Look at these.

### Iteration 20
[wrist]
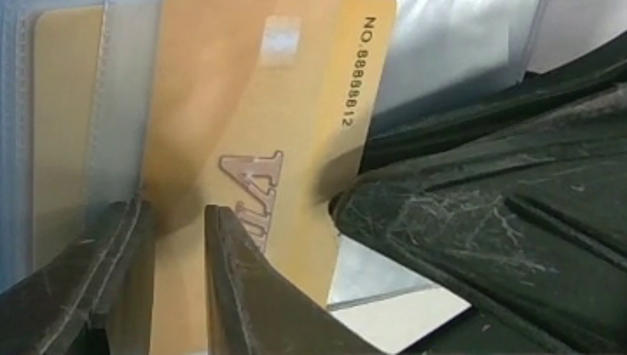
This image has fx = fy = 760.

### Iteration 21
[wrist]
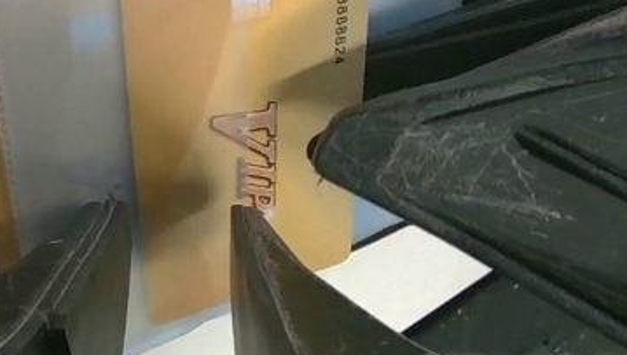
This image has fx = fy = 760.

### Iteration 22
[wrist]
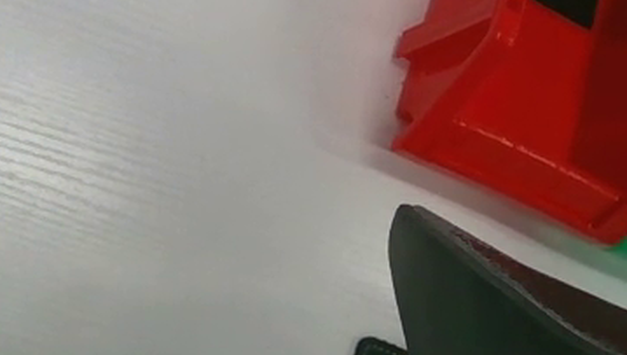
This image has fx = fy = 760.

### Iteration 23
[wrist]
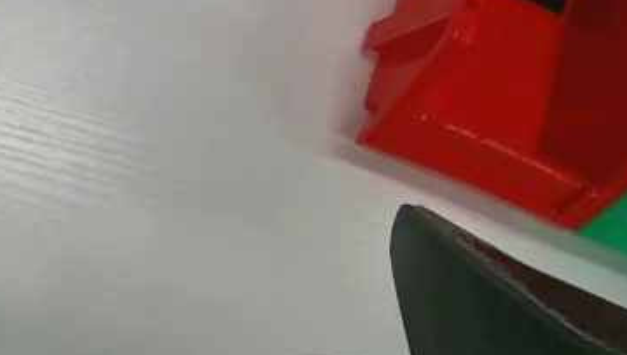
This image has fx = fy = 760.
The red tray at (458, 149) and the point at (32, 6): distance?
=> The direct distance between the red tray at (458, 149) and the point at (32, 6) works out to 19.3cm.
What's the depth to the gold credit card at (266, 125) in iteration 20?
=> The gold credit card at (266, 125) in iteration 20 is at a depth of 15.8cm.
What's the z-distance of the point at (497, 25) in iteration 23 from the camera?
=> Looking through the camera, the point at (497, 25) in iteration 23 is about 40.0cm away.
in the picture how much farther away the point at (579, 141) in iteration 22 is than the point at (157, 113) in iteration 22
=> Seen from the camera, the point at (579, 141) in iteration 22 lies further off than the point at (157, 113) in iteration 22 by about 8.9cm.
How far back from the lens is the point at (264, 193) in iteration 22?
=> From where the picture was taken, the point at (264, 193) in iteration 22 is about 33.0cm away.
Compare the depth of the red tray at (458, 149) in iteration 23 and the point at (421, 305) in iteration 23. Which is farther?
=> Between the red tray at (458, 149) in iteration 23 and the point at (421, 305) in iteration 23, the greater distance from the camera belongs to the red tray at (458, 149) in iteration 23.
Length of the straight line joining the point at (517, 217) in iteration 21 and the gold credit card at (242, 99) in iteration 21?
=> The point at (517, 217) in iteration 21 and the gold credit card at (242, 99) in iteration 21 sit about 5.7cm from each other.
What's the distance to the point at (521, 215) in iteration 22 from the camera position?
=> The distance from the camera to the point at (521, 215) in iteration 22 is 39.1cm.
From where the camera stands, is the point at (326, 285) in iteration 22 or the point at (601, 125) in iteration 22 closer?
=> Weighing the point at (326, 285) in iteration 22 against the point at (601, 125) in iteration 22 for camera distance, the nearer is the point at (326, 285) in iteration 22.
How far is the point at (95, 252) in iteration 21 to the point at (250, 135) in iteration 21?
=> distance from the point at (95, 252) in iteration 21 to the point at (250, 135) in iteration 21 is roughly 5.6cm
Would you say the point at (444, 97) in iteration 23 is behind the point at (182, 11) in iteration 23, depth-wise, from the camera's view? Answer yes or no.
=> Yes
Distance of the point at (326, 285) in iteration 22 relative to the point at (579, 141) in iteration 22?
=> Taking depth into account, the point at (579, 141) in iteration 22 and the point at (326, 285) in iteration 22 are 15.5cm apart.
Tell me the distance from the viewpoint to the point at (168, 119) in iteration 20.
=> The camera is separated from the point at (168, 119) in iteration 20 by 14.4cm.
